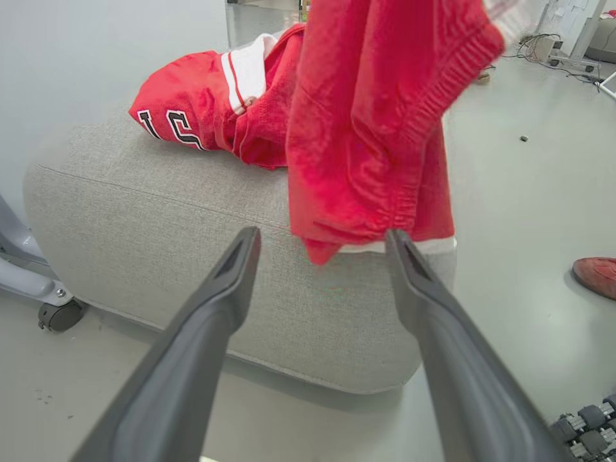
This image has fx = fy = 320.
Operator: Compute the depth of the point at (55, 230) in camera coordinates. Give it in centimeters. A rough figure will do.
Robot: 38 cm.
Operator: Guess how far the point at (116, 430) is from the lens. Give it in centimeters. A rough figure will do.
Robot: 5 cm.
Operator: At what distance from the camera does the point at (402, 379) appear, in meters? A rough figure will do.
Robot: 0.38 m.
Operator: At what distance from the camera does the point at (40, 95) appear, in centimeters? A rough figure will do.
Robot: 59 cm.
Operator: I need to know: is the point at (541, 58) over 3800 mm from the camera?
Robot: No.
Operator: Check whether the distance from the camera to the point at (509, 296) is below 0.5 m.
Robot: No.
